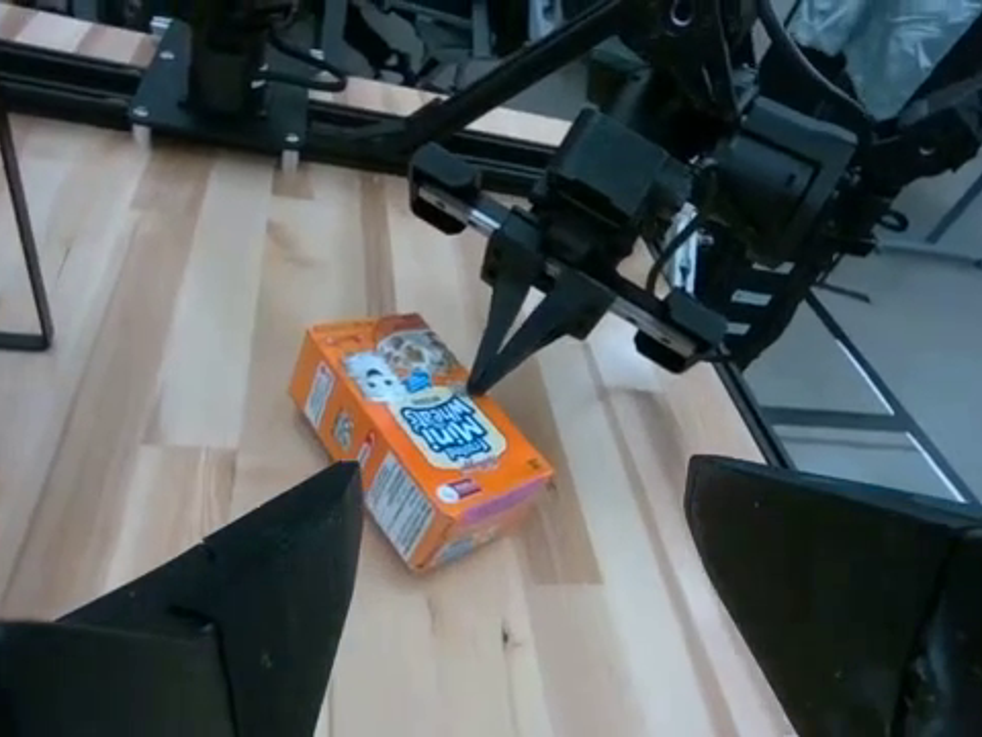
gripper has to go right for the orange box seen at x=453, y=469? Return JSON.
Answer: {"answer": false}
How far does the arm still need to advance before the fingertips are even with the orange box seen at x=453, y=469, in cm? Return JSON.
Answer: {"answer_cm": 16.6}
